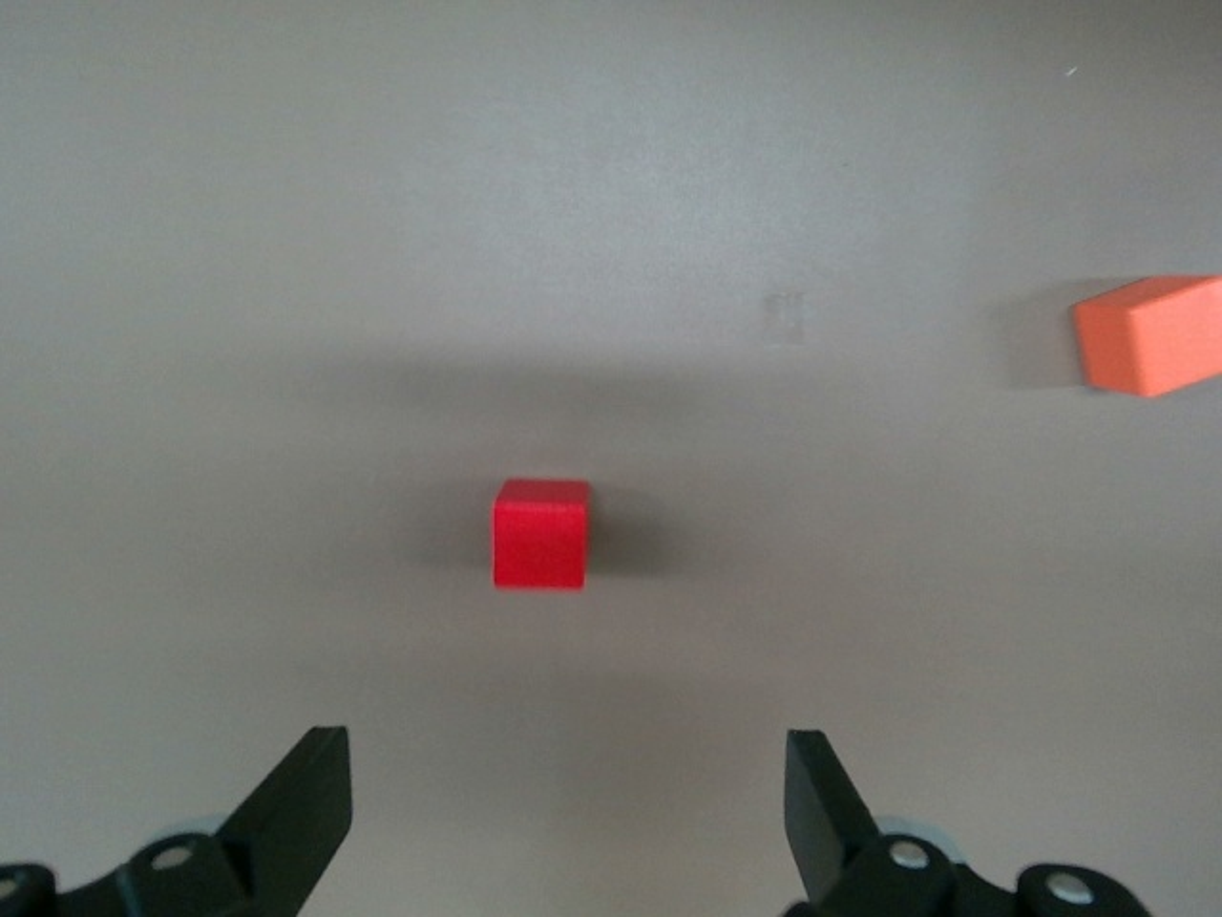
Operator: Do you know how wide the red block at pixel [541, 516] is (centimetres)? Digits only.
Robot: 4.9
Operator: How far is the orange cube at pixel [1152, 333] to the red block at pixel [541, 516] (centimetres)? Digits only.
Robot: 32.7
Operator: Need depth of the orange cube at pixel [1152, 333] from the camera. In centimetres, please. Digits only.
Robot: 37.3
